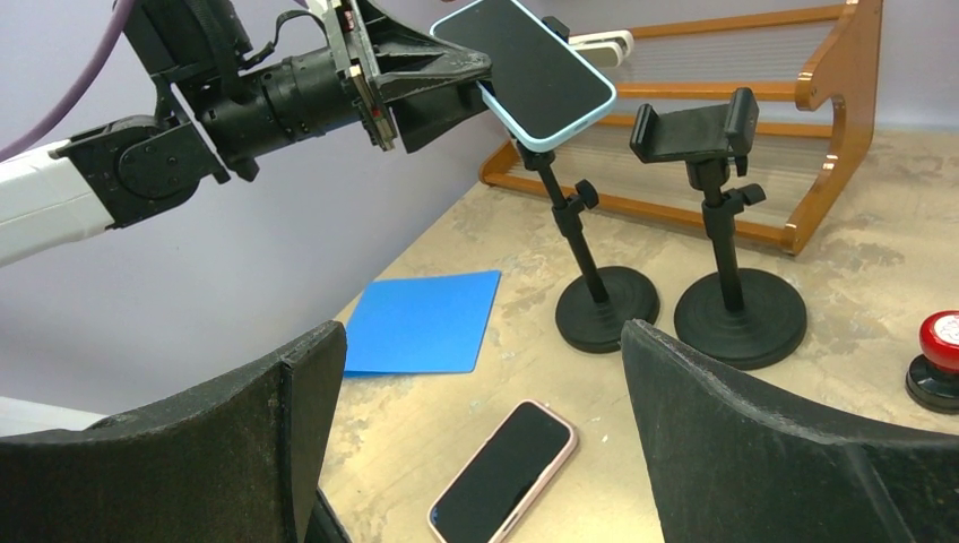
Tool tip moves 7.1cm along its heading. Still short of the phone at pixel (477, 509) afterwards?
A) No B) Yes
A)
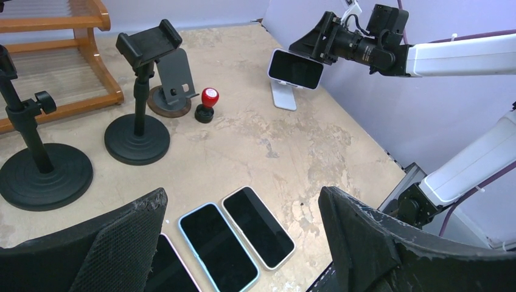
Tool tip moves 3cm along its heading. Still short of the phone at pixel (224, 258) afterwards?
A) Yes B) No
A)
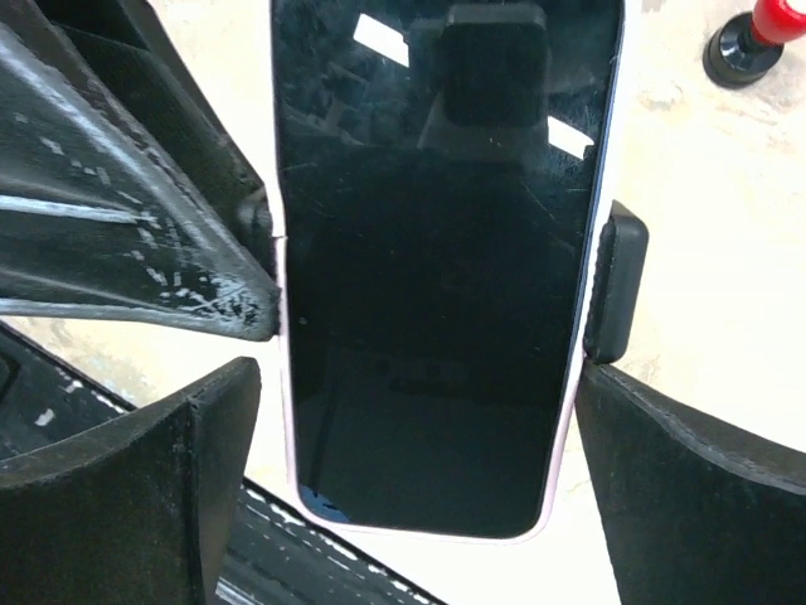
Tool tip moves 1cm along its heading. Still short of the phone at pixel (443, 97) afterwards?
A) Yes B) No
A)
